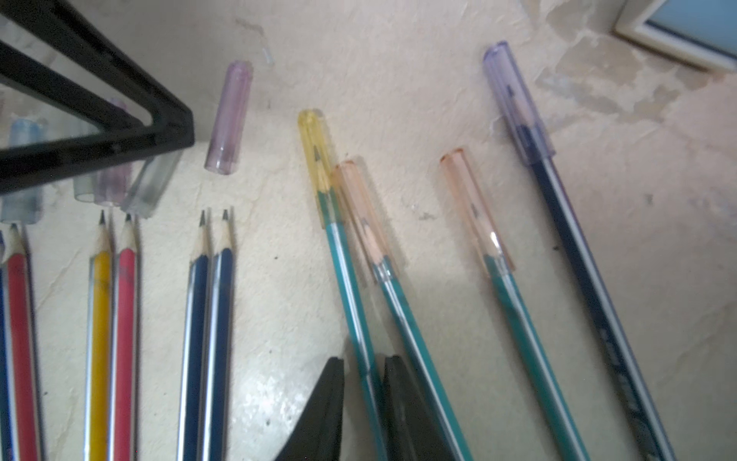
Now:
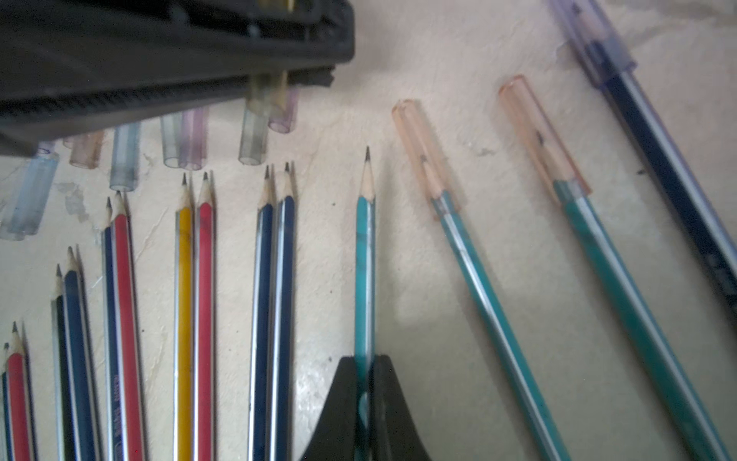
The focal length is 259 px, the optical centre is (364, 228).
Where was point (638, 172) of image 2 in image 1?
[553, 247]
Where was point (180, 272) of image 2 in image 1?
[94, 328]
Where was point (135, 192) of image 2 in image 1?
[38, 225]
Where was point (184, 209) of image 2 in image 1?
[101, 254]
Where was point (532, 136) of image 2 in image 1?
[468, 208]
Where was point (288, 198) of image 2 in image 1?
[225, 251]
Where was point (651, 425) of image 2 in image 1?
out of view
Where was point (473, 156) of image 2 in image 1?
[415, 219]
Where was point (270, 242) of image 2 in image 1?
[203, 298]
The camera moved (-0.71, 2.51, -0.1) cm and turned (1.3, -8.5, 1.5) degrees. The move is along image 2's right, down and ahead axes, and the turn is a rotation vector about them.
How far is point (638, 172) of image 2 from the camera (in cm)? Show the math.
Same point in image 1: (553, 247)
Lens distortion: small
Corrected for the turn = (553, 247) rotated by (-1.3, 8.5, -1.5) degrees = (621, 250)
Shift in y = 250 − 172 = 78 px
Pixels from centre = 250 − 228 = 22 px
Depth = (focal length × move down − pixels from centre × move ahead) ÷ shift = (259 × 2.51 − 22 × (-0.1)) ÷ 78 = (650.09 − (-2.2)) ÷ 78 = 652.29 ÷ 78 = 8.4 cm
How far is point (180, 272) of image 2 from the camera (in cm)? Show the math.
Same point in image 1: (94, 328)
Lens distortion: small
Corrected for the turn = (94, 328) rotated by (-1.3, 8.5, -1.5) degrees = (164, 328)
Shift in y = 328 − 272 = 56 px
Pixels from centre = 328 − 228 = 100 px
Depth = (focal length × move down − pixels from centre × move ahead) ÷ shift = (259 × 2.51 − 100 × (-0.1)) ÷ 56 = (650.09 − (-10)) ÷ 56 = 660.09 ÷ 56 = 11.8 cm
